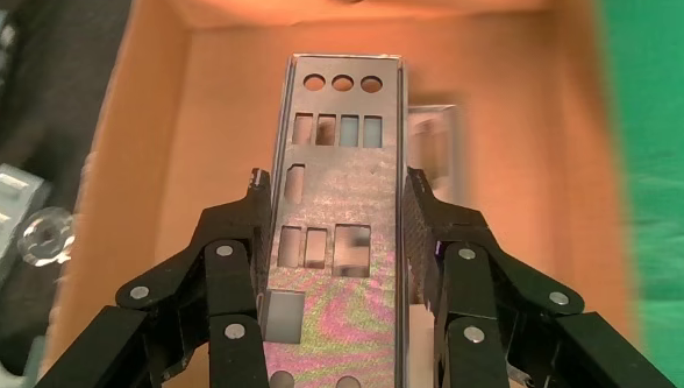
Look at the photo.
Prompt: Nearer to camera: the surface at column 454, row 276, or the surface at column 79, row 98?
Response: the surface at column 454, row 276

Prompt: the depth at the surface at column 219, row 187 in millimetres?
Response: about 285 mm

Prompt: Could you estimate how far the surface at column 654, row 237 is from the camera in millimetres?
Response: about 248 mm

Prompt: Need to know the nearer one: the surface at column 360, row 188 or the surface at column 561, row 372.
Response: the surface at column 561, row 372

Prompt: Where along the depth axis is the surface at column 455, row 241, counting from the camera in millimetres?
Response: about 127 mm

